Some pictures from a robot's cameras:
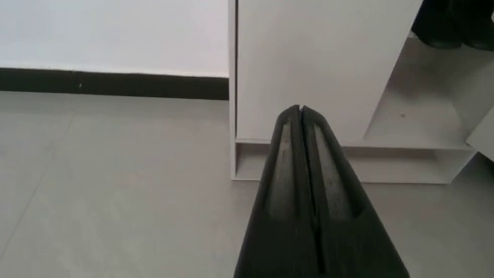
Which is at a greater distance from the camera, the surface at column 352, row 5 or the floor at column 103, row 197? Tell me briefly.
The floor at column 103, row 197 is farther.
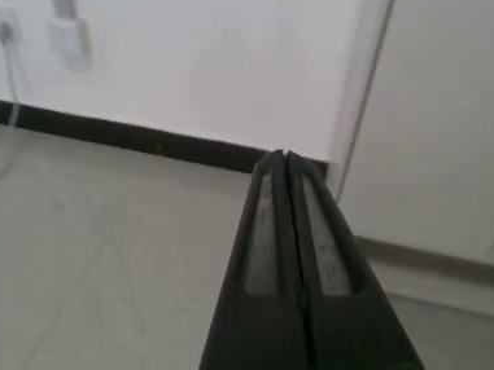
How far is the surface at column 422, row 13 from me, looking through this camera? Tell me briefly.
Its depth is about 420 mm.
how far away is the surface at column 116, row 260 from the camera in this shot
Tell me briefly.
720 mm from the camera.
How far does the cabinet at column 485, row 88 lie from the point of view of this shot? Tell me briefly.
It's about 455 mm away.
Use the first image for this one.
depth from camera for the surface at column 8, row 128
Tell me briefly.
728 mm from the camera.
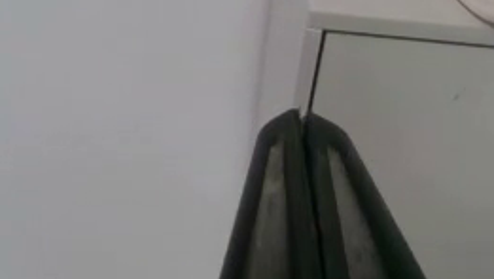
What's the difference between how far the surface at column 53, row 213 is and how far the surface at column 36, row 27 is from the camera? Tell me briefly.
It's 147 mm deeper.
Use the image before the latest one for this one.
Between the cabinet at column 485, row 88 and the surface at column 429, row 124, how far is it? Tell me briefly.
Around 69 mm.
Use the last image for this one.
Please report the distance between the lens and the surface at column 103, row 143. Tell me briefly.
The surface at column 103, row 143 sits about 680 mm away.
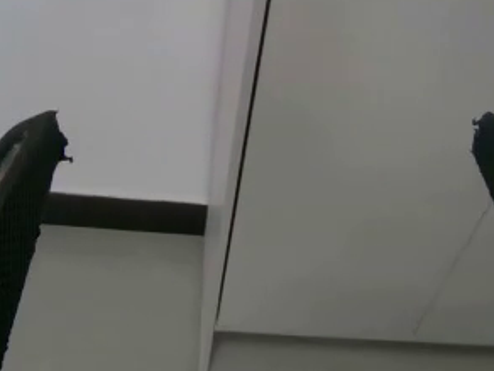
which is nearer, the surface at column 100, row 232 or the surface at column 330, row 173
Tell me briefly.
The surface at column 330, row 173 is nearer.
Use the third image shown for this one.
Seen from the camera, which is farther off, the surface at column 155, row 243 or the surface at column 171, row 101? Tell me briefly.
I'd go with the surface at column 155, row 243.
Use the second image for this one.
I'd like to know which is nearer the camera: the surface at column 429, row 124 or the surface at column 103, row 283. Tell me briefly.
It's the surface at column 429, row 124.
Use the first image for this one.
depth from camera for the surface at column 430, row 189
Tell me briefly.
Its depth is about 676 mm.
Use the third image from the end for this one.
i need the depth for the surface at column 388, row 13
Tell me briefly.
It's 426 mm away.
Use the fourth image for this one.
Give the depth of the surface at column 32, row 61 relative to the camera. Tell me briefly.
Roughly 653 mm.
